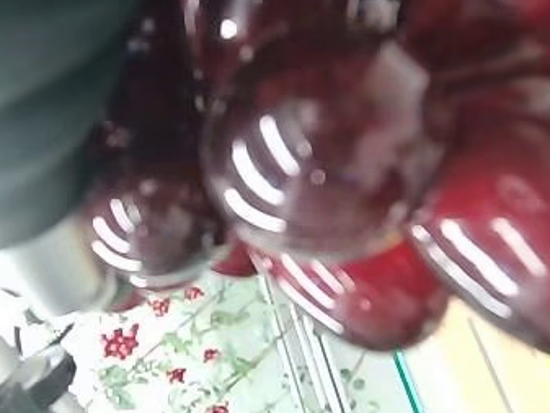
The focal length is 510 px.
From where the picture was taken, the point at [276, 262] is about 2.9 inches away.
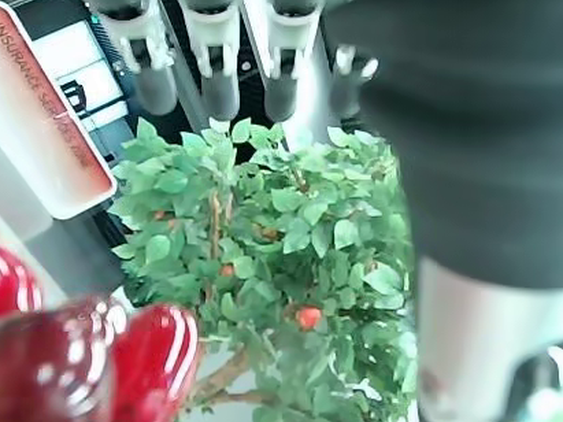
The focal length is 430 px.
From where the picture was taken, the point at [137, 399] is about 2.6 inches away.
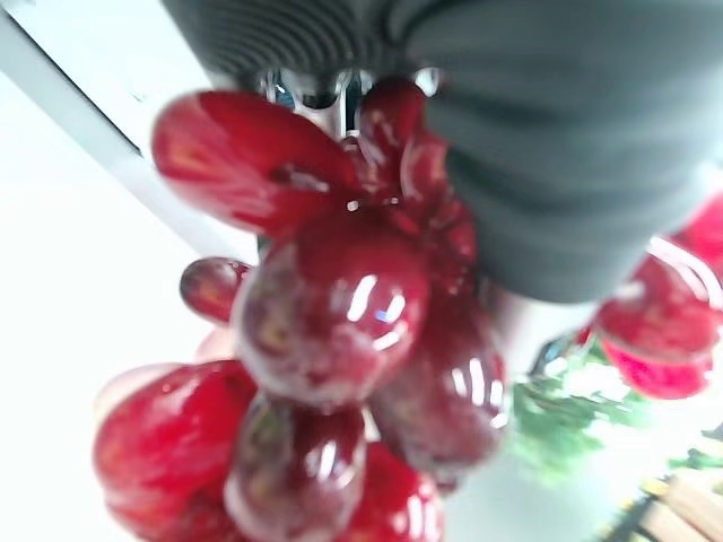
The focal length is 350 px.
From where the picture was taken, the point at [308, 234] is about 2.5 inches away.
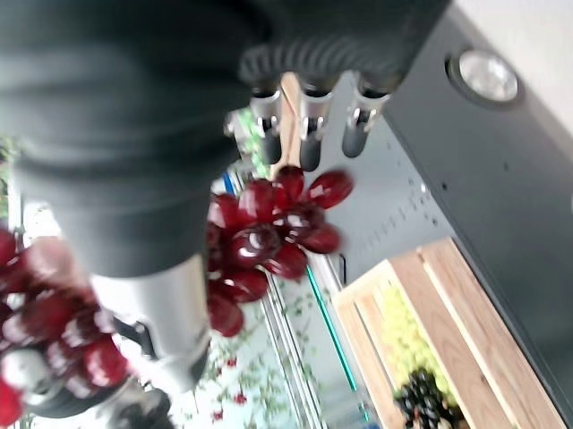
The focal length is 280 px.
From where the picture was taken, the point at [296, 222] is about 5.8 inches away.
